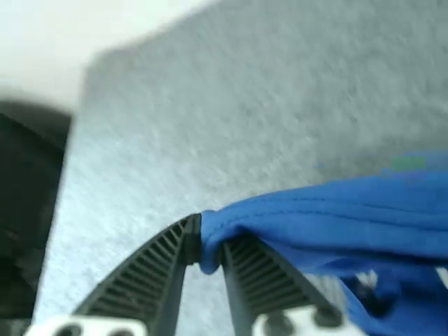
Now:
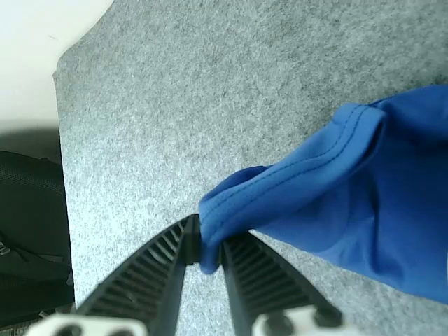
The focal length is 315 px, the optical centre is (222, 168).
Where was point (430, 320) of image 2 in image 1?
out of view
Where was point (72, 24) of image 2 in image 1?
[121, 31]
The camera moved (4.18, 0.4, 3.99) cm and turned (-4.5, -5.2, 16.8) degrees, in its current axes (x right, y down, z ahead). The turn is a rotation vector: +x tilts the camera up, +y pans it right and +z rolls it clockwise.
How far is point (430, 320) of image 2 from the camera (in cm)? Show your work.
In image 1: out of view, so can't triangulate
Depth by eye ≈ 17.2 cm
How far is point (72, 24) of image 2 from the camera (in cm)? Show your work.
In image 1: (121, 31)
Lens distortion: small
Without the rotation = (121, 31) rotated by (4.5, 5.2, -16.8) degrees = (110, 37)
Shift in x = 110 − 72 = 38 px
Pixels from centre = 110 − 222 = -112 px
Depth = (focal length × move right − pixels from centre × move ahead) ÷ shift = (315 × 4.18 − (-112) × 3.99) ÷ 38 = (1316.7 − (-446.88)) ÷ 38 = 1763.58 ÷ 38 = 46.4 cm
